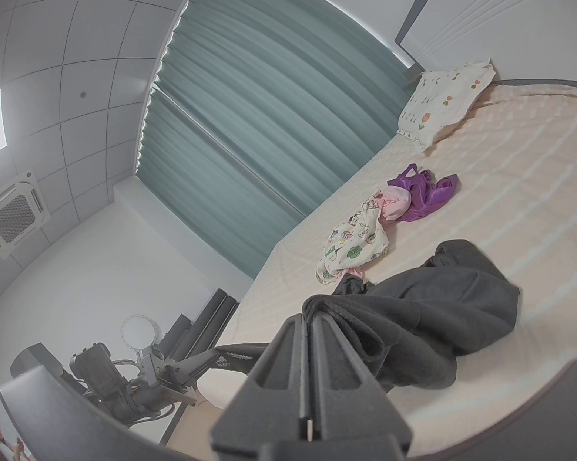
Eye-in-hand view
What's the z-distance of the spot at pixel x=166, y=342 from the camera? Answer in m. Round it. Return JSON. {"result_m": 2.0}
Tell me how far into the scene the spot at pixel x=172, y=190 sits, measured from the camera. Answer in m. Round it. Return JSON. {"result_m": 2.6}
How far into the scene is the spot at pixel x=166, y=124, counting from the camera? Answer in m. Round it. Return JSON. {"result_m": 2.0}
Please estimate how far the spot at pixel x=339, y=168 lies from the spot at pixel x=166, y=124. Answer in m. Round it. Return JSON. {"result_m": 2.2}
